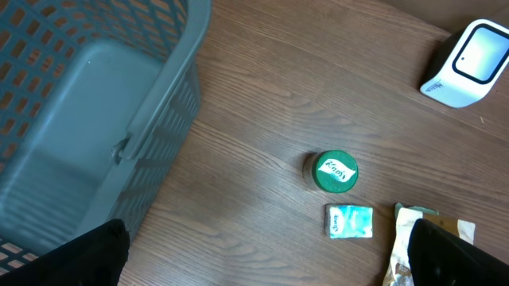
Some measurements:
Tell me the distance between the camera and the grey basket at x=99, y=90.
1) 44.5 cm
2) 26.1 cm
3) 75.8 cm
Answer:
1
real length of the small teal packet at x=348, y=218?
1) 7.7 cm
2) 5.0 cm
Answer:
1
What's the real length of the green-capped bottle at x=331, y=169, longest dimension?
1) 17.6 cm
2) 2.4 cm
3) 4.6 cm
4) 9.0 cm
Answer:
4
